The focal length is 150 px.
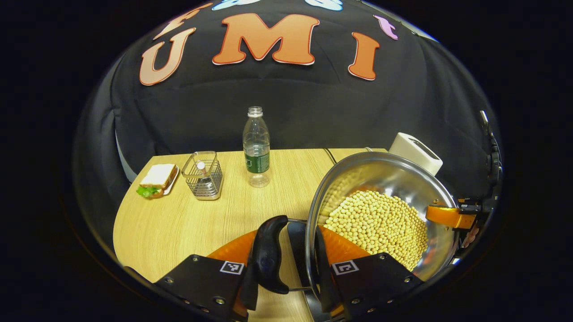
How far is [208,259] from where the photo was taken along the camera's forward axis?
6.2 cm

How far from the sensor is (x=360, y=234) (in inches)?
5.68

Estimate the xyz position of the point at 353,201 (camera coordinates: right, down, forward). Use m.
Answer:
(0.100, 0.066, 0.187)

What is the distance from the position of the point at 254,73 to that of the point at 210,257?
55.0cm

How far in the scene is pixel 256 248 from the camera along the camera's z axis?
0.088 m

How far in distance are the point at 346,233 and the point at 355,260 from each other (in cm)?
9.7

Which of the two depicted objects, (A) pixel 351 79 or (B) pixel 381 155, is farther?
(A) pixel 351 79

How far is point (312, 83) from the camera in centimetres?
43.6

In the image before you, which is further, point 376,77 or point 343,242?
point 376,77

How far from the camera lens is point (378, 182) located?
0.198 m

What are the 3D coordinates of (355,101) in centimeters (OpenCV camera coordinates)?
(28.6, -28.6, 48.4)

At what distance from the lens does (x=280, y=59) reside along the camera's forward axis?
36.2 cm

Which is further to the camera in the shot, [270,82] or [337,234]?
[270,82]

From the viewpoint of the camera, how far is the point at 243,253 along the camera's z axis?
8.2 cm

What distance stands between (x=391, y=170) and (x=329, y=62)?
46.2 cm

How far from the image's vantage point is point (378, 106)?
0.497 m

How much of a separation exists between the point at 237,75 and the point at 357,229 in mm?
583
